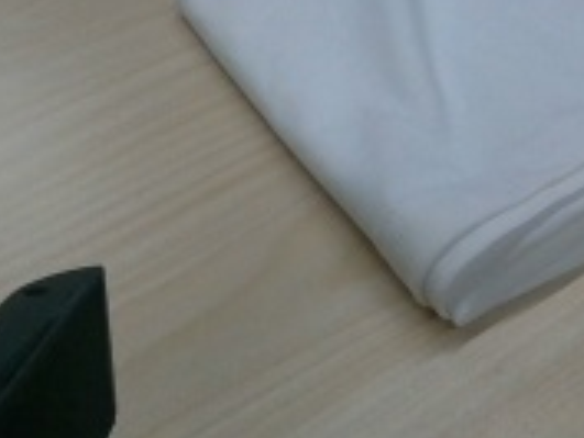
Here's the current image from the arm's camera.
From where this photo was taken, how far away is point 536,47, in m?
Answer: 0.237m
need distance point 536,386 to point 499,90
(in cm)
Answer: 9.6cm
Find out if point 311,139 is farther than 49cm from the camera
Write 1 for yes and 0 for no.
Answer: 0
